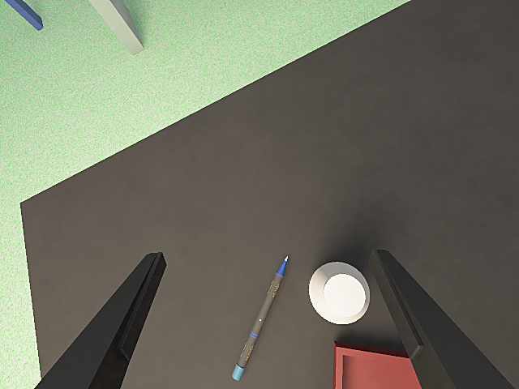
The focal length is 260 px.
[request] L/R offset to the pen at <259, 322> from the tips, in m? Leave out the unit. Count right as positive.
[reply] -0.004
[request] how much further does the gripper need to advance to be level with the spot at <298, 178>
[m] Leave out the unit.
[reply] 0.231
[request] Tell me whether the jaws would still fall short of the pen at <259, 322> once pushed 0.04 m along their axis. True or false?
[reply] True
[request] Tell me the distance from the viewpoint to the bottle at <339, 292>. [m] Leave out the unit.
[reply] 0.196
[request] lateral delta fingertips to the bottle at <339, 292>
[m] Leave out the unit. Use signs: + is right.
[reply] 0.058
